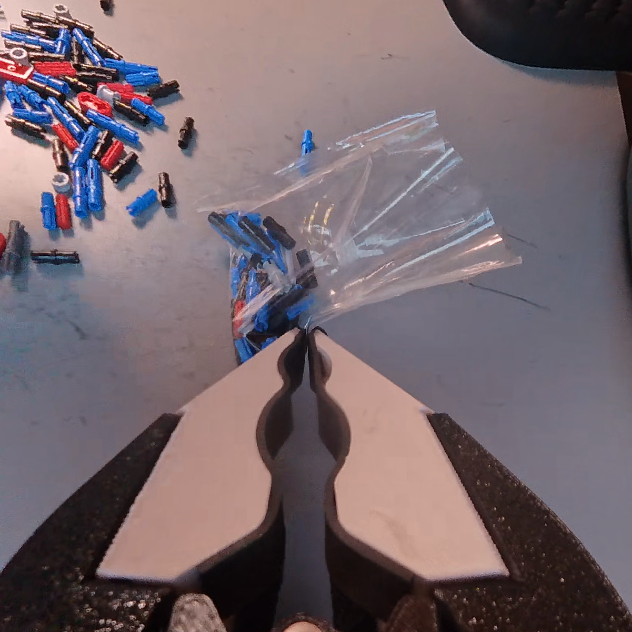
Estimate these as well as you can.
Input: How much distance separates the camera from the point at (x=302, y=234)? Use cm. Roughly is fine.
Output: Approximately 20 cm.
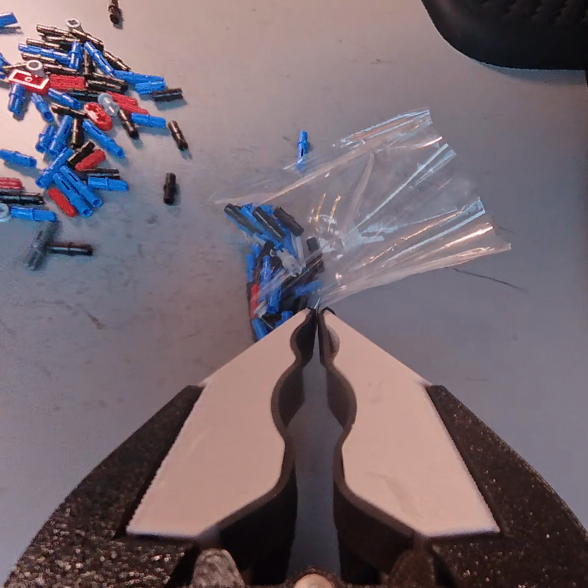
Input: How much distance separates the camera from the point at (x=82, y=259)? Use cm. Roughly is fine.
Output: Approximately 18 cm.
